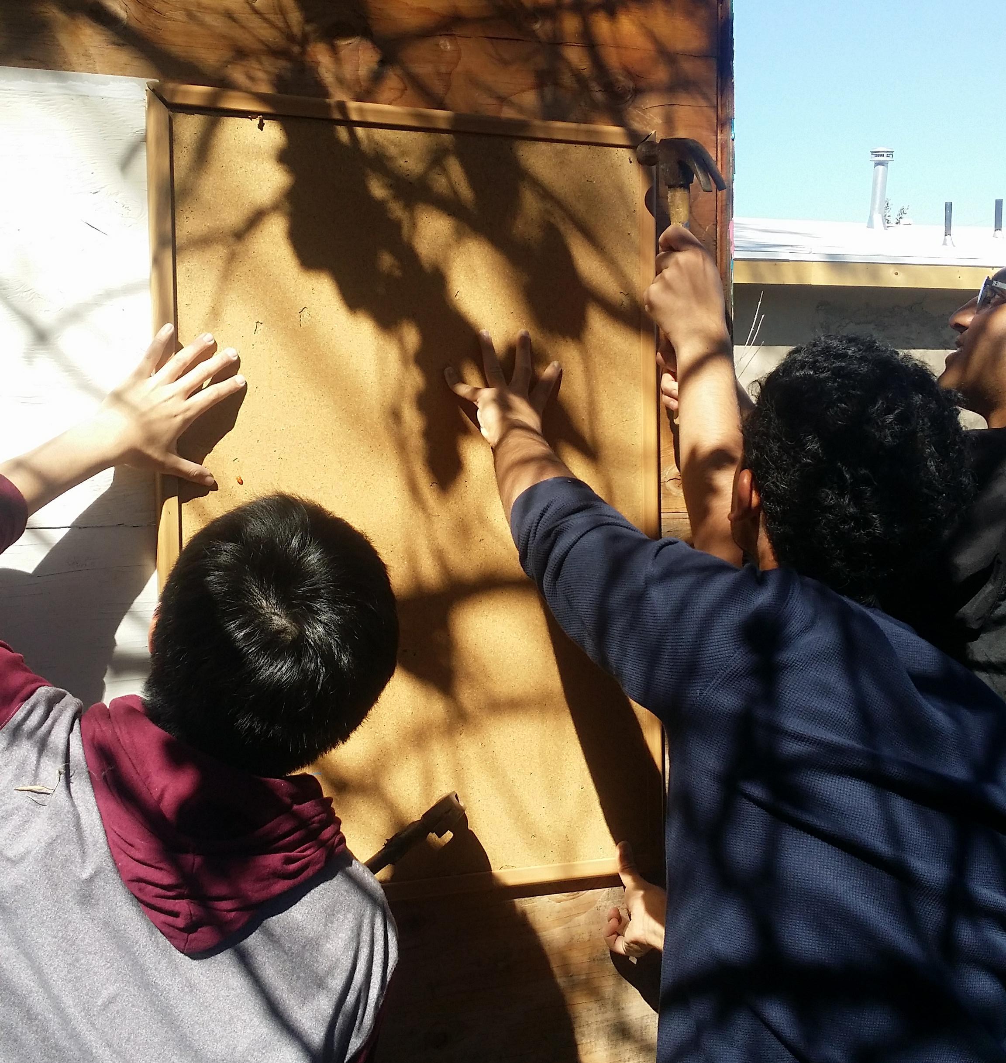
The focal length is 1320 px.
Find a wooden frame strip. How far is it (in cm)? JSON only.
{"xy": [164, 297], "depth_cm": 144.9}
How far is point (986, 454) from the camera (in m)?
1.47
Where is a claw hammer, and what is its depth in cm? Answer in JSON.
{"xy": [419, 831], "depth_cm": 152.1}
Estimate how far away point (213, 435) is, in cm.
148.2
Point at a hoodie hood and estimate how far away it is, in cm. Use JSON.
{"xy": [200, 826], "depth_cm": 112.6}
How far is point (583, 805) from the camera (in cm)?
162.1
